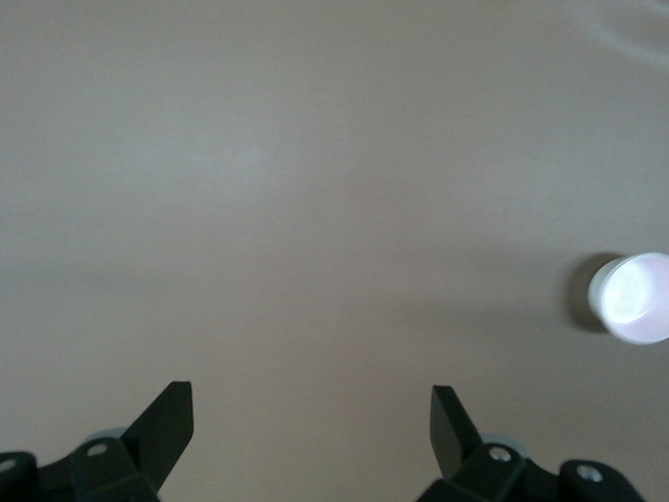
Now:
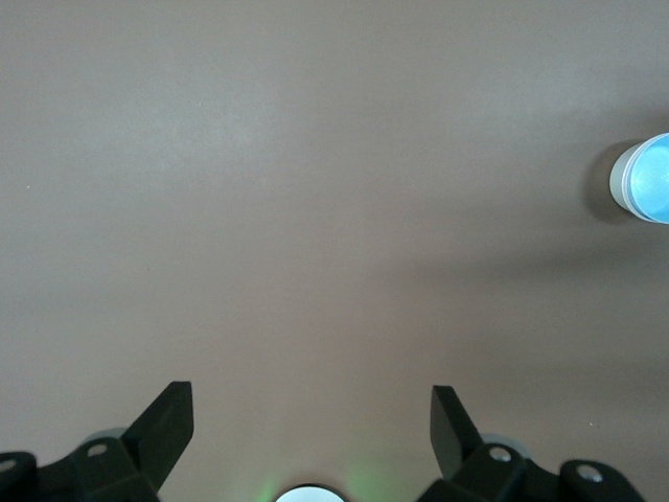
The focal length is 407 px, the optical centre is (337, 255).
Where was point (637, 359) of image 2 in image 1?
hidden
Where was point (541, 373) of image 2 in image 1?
hidden
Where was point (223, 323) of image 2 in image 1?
[182, 368]
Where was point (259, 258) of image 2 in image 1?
[229, 309]
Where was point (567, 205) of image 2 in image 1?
[544, 306]
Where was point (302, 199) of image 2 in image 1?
[281, 258]
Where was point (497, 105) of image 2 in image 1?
[485, 198]
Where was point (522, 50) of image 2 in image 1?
[516, 150]
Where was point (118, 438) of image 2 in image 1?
on the gripper
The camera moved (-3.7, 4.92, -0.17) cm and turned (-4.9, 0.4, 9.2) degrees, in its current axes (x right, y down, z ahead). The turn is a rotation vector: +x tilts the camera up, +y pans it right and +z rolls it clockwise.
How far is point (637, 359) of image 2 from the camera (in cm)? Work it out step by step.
Match in image 1: hidden, so can't triangulate
Depth by eye ≈ 64.0 cm
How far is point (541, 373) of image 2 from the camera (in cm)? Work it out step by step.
Match in image 1: hidden, so can't triangulate
Depth by eye ≈ 64.6 cm
